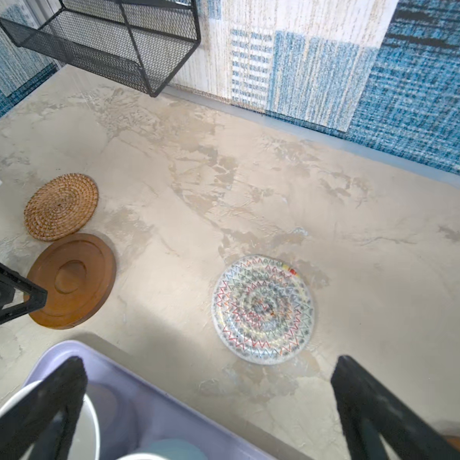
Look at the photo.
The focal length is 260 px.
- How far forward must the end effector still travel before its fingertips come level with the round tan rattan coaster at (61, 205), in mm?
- 287 mm
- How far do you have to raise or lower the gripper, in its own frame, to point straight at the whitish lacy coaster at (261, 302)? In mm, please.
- Down 103 mm
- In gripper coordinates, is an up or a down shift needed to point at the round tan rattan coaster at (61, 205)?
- Down
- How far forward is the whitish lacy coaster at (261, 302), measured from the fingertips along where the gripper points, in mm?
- 148 mm
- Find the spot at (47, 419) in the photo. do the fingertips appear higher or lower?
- Higher
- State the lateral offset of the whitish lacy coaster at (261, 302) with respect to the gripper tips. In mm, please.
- Right 57 mm
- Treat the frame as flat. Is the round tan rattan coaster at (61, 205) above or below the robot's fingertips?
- Above
